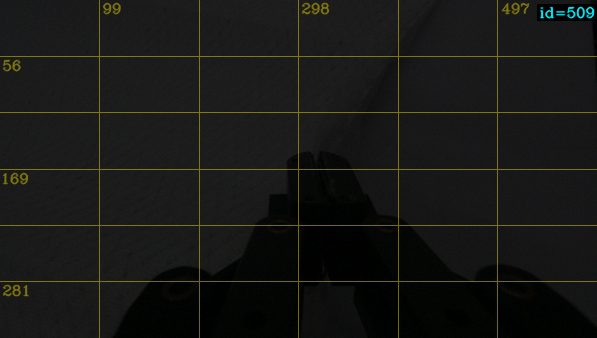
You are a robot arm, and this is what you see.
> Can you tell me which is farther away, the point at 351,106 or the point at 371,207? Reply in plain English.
The point at 351,106 is deeper.
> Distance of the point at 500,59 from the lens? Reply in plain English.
The camera is 0.151m from the point at 500,59.
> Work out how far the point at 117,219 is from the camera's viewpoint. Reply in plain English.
0.134m, roughly.
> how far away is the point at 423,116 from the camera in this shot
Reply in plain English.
Close to 0.139m.
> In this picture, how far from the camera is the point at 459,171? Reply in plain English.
About 0.125m from the camera.
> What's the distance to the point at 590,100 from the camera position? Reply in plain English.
About 0.137m from the camera.
